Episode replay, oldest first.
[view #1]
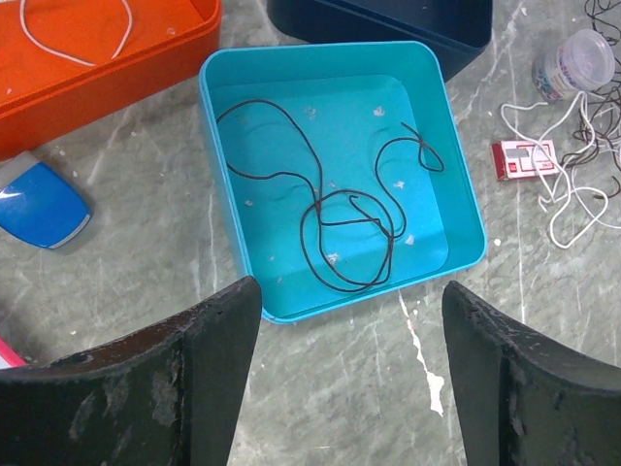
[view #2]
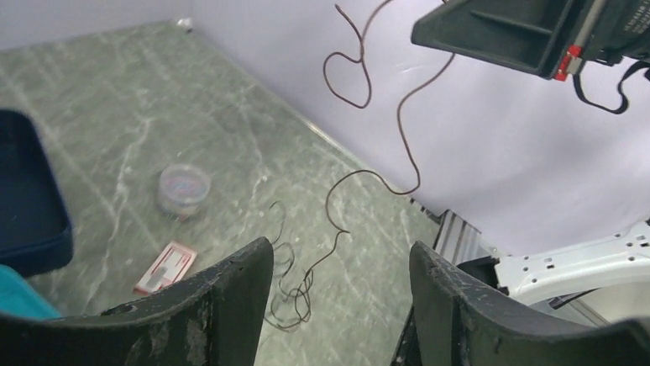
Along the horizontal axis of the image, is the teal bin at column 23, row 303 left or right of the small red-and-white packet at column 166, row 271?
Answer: Left.
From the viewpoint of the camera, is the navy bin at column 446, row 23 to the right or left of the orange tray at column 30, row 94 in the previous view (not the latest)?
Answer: Right.
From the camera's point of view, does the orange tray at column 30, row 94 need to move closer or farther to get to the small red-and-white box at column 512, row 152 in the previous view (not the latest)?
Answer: Farther.
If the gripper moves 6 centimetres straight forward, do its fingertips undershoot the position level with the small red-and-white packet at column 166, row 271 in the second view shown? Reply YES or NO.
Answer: YES.
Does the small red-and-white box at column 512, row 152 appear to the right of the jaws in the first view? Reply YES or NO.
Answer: YES.
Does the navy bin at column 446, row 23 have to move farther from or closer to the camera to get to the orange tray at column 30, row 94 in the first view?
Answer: Closer.
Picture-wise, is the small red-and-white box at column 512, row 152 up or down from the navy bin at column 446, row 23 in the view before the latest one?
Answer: Down.
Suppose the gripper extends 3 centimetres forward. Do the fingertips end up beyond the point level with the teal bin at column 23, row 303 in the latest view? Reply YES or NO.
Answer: NO.
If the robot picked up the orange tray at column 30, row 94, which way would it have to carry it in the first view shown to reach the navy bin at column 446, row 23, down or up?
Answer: Up.
